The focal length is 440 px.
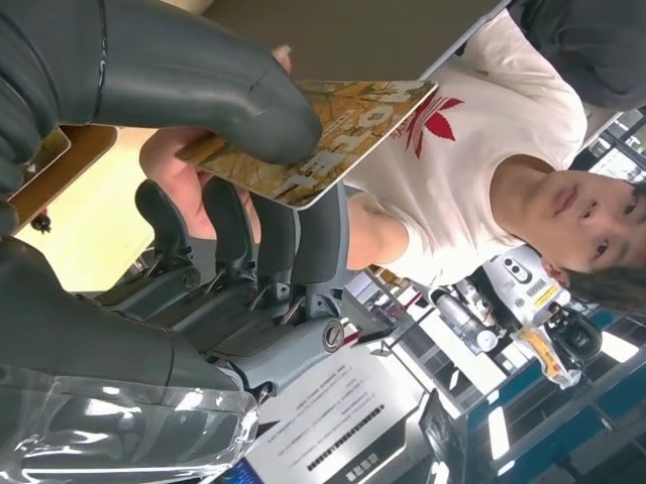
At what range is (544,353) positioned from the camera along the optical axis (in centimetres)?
177.8

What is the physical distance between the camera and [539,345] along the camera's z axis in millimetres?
1787

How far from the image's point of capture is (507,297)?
1823 millimetres

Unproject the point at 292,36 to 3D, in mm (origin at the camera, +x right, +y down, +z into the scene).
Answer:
(-24, -159, 338)

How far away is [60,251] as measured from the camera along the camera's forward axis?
0.53 meters

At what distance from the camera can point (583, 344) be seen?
1.89 metres

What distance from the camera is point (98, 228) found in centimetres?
54.7

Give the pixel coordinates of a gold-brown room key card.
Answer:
(343, 126)

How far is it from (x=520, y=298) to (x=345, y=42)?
175.1cm

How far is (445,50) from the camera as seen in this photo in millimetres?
259

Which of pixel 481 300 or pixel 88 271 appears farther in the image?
pixel 481 300

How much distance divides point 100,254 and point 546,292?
5.720 ft

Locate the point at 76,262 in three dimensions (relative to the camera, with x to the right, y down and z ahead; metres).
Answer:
(-0.329, 0.028, 0.567)

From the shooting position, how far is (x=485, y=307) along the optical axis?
192.5 centimetres

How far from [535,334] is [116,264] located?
1690 mm

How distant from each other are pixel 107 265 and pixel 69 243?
3.83 inches
